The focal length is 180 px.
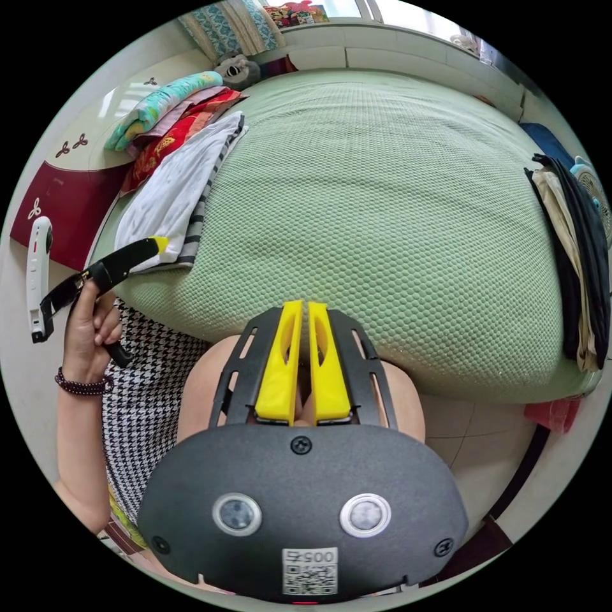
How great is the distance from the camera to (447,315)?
13.4 cm

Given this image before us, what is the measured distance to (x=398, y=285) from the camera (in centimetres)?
15.1

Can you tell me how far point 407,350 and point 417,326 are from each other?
0.025 metres

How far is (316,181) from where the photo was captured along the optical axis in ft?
0.654

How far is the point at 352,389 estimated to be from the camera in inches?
2.55

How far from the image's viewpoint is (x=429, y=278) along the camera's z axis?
0.469 ft

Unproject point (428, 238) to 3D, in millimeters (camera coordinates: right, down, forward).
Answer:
(126, -72, 152)

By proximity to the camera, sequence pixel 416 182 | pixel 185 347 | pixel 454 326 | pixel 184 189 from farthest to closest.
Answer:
pixel 185 347, pixel 184 189, pixel 416 182, pixel 454 326

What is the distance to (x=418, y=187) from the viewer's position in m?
0.168

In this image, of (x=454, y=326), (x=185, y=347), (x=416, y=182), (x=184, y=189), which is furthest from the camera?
(x=185, y=347)

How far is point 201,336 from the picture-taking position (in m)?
0.243

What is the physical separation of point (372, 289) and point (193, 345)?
2.063ft

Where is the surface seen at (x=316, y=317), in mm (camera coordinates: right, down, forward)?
(5, 6, 104)

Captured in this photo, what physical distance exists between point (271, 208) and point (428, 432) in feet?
2.592

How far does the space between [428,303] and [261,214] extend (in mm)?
217

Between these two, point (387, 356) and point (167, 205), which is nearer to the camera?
point (387, 356)

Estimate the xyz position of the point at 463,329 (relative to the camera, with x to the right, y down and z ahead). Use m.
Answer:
(0.148, 0.021, 0.130)

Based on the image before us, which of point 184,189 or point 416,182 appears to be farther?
point 184,189

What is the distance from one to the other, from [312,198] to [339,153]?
100mm

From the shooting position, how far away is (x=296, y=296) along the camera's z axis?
0.582ft

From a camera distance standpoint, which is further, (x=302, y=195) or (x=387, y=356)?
(x=302, y=195)

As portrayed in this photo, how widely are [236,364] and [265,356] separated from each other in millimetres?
14

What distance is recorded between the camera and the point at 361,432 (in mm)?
46
